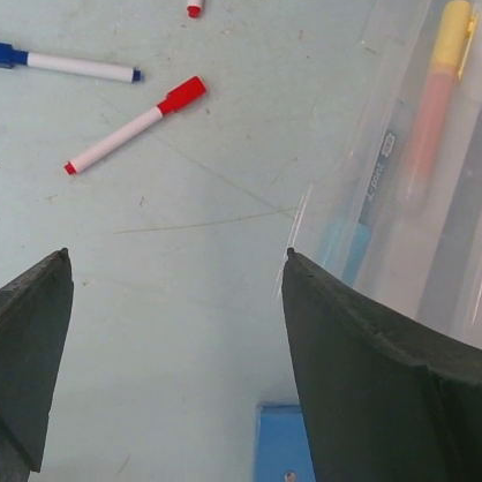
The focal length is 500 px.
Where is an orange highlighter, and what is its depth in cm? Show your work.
Position in the image: (457, 25)
Endpoints: (407, 207), (464, 1)
Span in pixels = √((464 − 407)² + (207 − 1)²) = 214 px
Physical span ≈ 11.8 cm
Distance = focal length × physical span / span in pixels = 500 × 11.8 / 214 = 27.6 cm
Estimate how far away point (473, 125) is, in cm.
29.0
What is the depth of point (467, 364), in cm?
7.0
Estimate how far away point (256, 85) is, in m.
0.346
